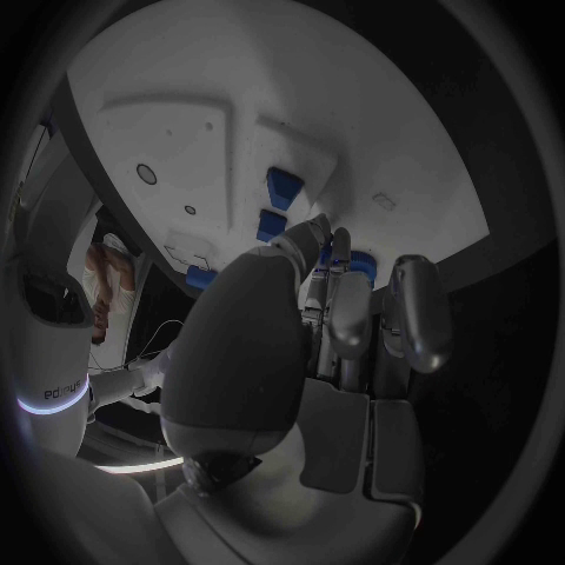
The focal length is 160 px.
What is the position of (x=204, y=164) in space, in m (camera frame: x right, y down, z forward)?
(-0.058, -0.068, 0.094)

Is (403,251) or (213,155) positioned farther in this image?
(403,251)

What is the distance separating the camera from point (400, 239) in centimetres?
13.0

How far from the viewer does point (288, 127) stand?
77 millimetres

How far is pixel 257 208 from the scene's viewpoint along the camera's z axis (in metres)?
0.127

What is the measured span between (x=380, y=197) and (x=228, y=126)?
111 millimetres

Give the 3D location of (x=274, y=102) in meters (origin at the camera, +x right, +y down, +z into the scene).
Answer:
(-0.006, -0.078, 0.066)

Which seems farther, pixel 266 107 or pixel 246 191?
pixel 246 191

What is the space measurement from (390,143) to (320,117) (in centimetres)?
4.3

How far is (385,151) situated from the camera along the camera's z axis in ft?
0.242

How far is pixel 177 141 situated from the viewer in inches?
3.08

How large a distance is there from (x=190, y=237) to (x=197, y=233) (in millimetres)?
20

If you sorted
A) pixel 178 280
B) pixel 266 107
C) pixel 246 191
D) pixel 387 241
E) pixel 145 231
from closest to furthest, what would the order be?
1. pixel 266 107
2. pixel 246 191
3. pixel 387 241
4. pixel 145 231
5. pixel 178 280

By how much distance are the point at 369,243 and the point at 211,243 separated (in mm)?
199

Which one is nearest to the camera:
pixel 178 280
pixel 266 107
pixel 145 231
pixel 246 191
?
pixel 266 107

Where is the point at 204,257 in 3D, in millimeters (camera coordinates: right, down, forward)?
(-112, -29, 204)

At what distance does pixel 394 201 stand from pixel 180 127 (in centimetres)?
15.6

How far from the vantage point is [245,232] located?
0.519ft

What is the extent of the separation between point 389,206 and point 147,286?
2229 mm

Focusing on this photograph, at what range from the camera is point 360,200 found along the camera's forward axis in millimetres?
110

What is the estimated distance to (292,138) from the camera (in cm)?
7.6

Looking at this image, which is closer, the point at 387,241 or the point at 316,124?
the point at 316,124

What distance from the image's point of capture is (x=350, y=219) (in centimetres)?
12.9
